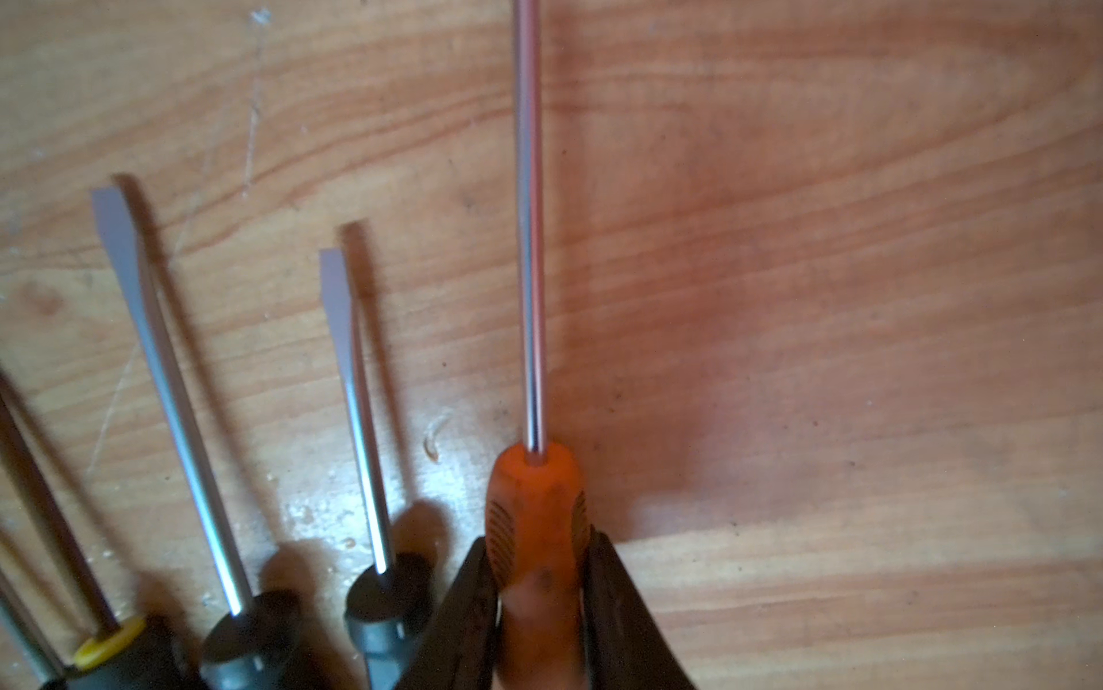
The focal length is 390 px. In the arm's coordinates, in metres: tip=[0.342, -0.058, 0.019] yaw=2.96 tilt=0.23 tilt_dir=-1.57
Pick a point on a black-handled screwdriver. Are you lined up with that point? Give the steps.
Black-handled screwdriver: pixel (128, 655)
Where the gripper would land: (543, 559)
Error right in the picture: about -0.111 m
Error up in the picture: about -0.029 m
Picture right, in the arm's axes = (cos(yaw), sin(yaw)) = (cos(2.96), sin(2.96)) = (-0.984, 0.181)
Picture up, in the arm's axes = (-sin(yaw), cos(yaw)) = (-0.181, -0.984)
Move = error right * picture right + error up * picture up = -0.111 * (-0.984, 0.181) + (-0.029) * (-0.181, -0.984) = (0.114, 0.008) m
Target = tip + move = (0.342, -0.058) + (0.114, 0.008) = (0.456, -0.050) m
Distance to move = sqrt(0.114^2 + 0.008^2) = 0.114 m
Lined up (within 0.02 m)? 0.114 >= 0.02, so no
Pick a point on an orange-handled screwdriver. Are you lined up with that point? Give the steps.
Orange-handled screwdriver: pixel (537, 525)
Where the gripper would land: (543, 559)
Error right in the picture: about -0.001 m
Error up in the picture: about 0.020 m
Picture right, in the arm's axes = (cos(yaw), sin(yaw)) = (cos(2.96), sin(2.96)) = (-0.984, 0.181)
Picture up, in the arm's axes = (-sin(yaw), cos(yaw)) = (-0.181, -0.984)
Move = error right * picture right + error up * picture up = -0.001 * (-0.984, 0.181) + 0.020 * (-0.181, -0.984) = (-0.003, -0.020) m
Target = tip + move = (0.342, -0.058) + (-0.003, -0.020) = (0.339, -0.078) m
Distance to move = sqrt((-0.003)^2 + (-0.020)^2) = 0.02022 m
Lined up (within 0.02 m)? 0.02022 >= 0.02, so no
